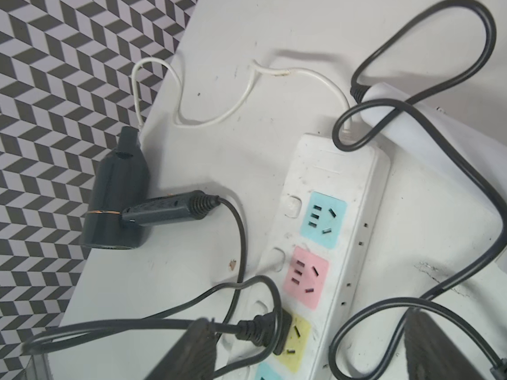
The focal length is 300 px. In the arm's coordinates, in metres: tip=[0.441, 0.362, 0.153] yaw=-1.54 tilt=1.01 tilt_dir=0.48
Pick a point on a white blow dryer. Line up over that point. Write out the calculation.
White blow dryer: at (414, 137)
Where the gripper would land: (408, 310)
Error right in the picture ≈ 0.027 m
Error up in the picture ≈ 0.097 m
Picture right, in the arm's axes = (cos(yaw), sin(yaw)) = (cos(-1.54), sin(-1.54)) = (0.031, -1.000)
Picture up, in the arm's axes = (-sin(yaw), cos(yaw)) = (1.000, 0.031)
Move = error right × picture right + error up × picture up = 0.027 × (0.031, -1.000) + 0.097 × (1.000, 0.031) = (0.098, -0.024) m
New position = tip + move = (0.441, 0.362) + (0.098, -0.024) = (0.539, 0.338) m
Distance to move = √(0.098² + (-0.024)²) = 0.101 m
Already lined up (within 0.02 m)? 0.101 ≥ 0.02, so no
